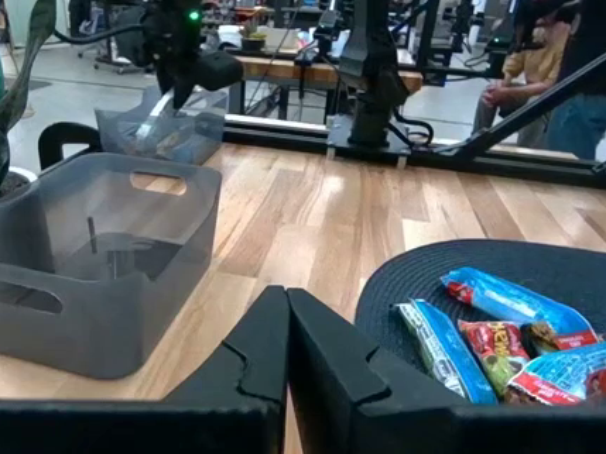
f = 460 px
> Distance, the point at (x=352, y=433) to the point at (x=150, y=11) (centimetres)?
53.8
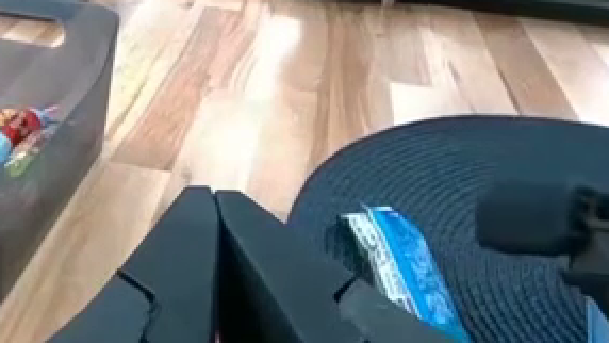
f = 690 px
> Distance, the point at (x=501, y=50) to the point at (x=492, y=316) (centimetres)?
35.9
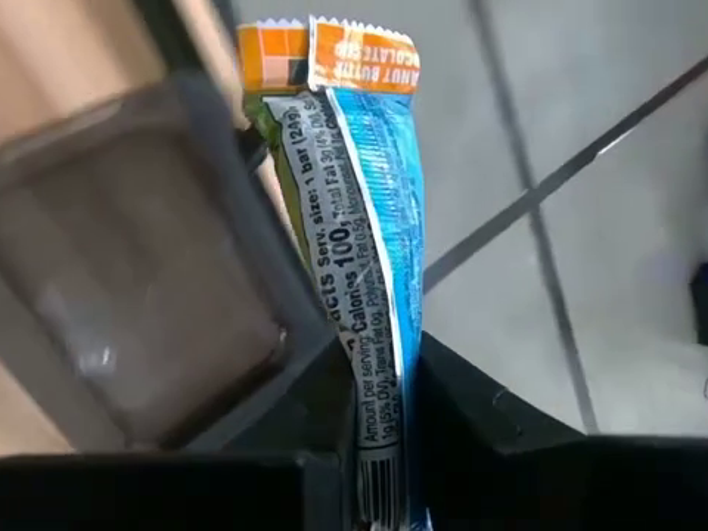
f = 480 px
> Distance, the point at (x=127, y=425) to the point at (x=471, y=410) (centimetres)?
27.7
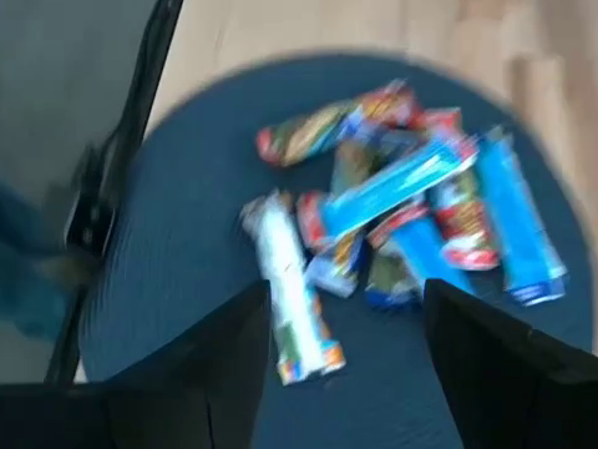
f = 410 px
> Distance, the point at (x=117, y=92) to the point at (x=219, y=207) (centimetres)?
15.7
